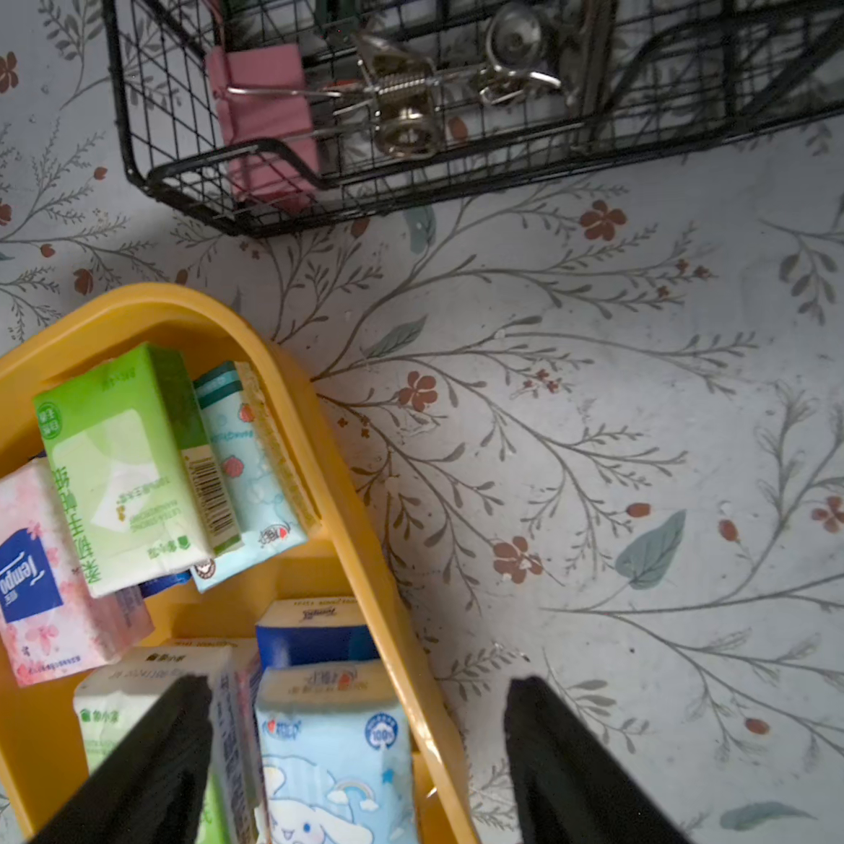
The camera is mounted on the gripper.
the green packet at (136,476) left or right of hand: Left
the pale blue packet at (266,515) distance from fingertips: 10.9 centimetres
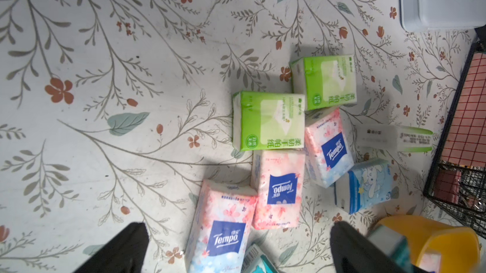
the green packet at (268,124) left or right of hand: Right
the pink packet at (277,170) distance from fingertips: 10.6 centimetres
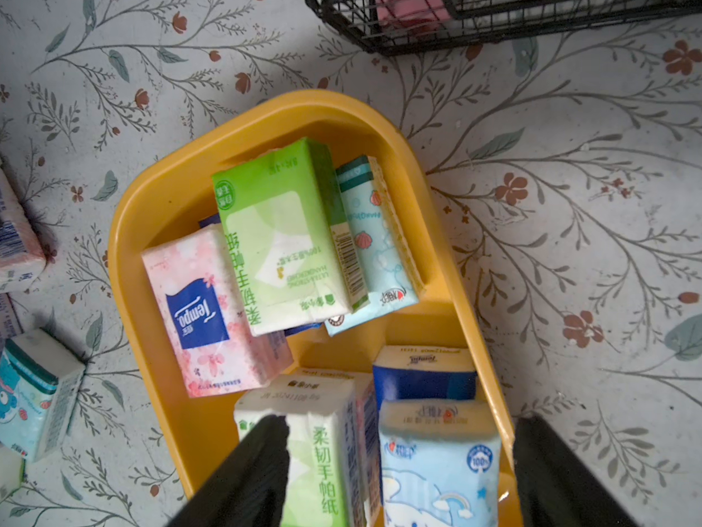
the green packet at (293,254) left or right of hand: Left
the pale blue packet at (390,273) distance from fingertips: 9.8 centimetres
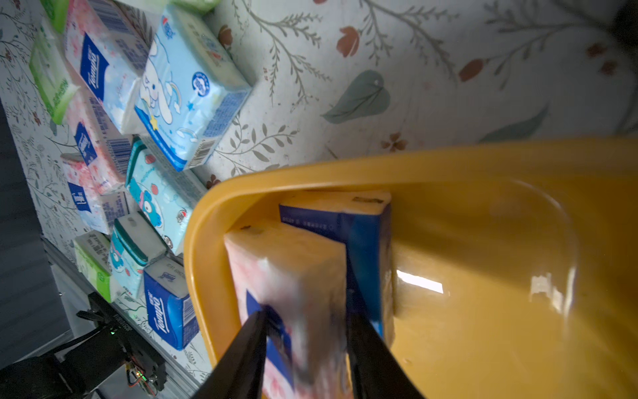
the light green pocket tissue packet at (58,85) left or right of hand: Left
